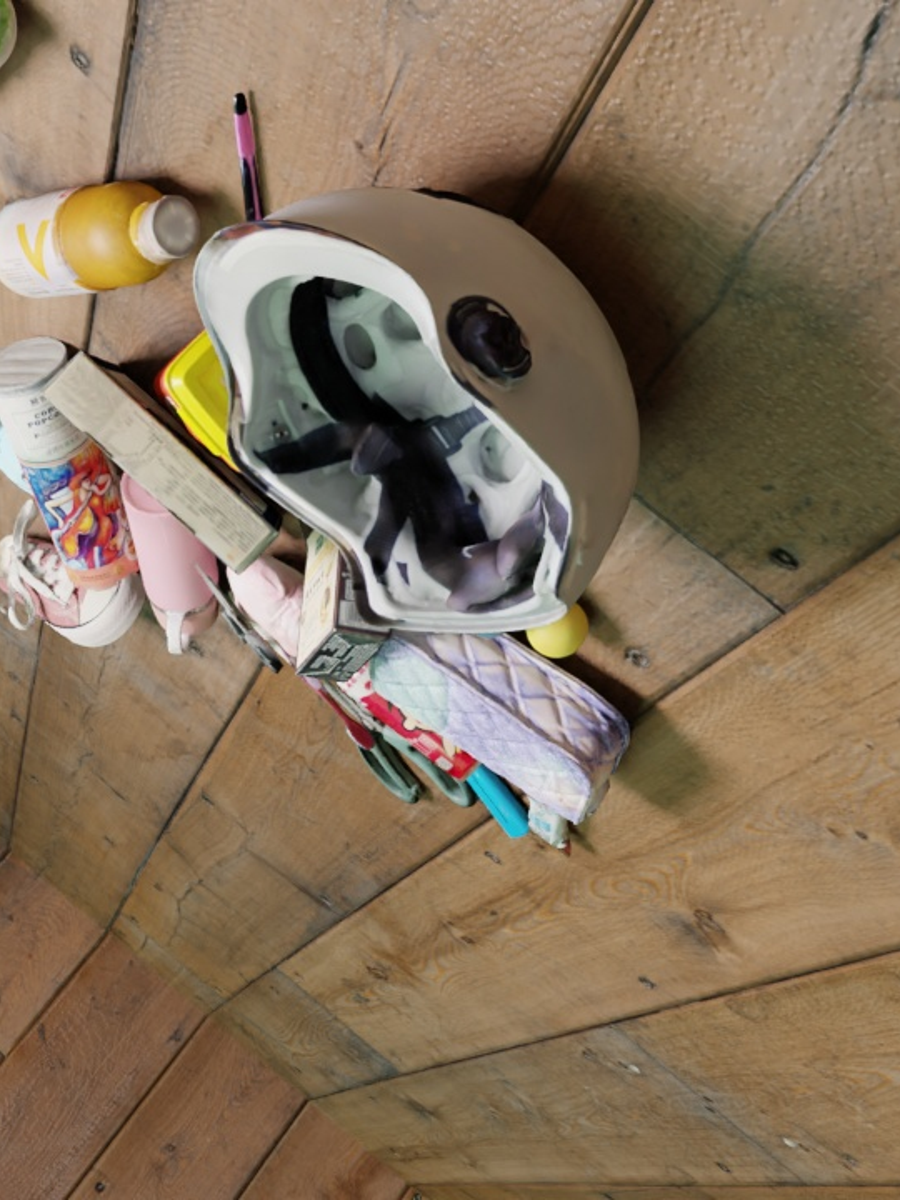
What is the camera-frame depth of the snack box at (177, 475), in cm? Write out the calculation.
Edge pixels: (63, 363), (268, 550)
Real size across the view ≈ 19.9 cm
Size in pixels = √((268 - 63)² + (550 - 363)²) = 277 px
Focal length ≈ 1530 px
Distance from the camera = focal length · real size / size in pixels = 1530 · 19.9 / 277 = 109.9 cm
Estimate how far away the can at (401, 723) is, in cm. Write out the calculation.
Edge pixels: (351, 676), (467, 778)
Real size across the view ≈ 12.3 cm
Size in pixels = √((467 - 351)² + (778 - 676)²) = 154 px
Distance from the camera = focal length · real size / size in pixels = 1530 · 12.3 / 154 = 122.2 cm
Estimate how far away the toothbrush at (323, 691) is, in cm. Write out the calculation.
Edge pixels: (220, 603), (374, 750)
Real size across the view ≈ 18.8 cm
Size in pixels = √((374 - 220)² + (750 - 603)²) = 213 px
Distance from the camera = focal length · real size / size in pixels = 1530 · 18.8 / 213 = 135.0 cm
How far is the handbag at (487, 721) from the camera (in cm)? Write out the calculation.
Edge pixels: (392, 638), (606, 788)
Real size across the view ≈ 18.9 cm
Size in pixels = √((606 - 392)² + (788 - 638)²) = 261 px
Distance from the camera = focal length · real size / size in pixels = 1530 · 18.9 / 261 = 110.8 cm
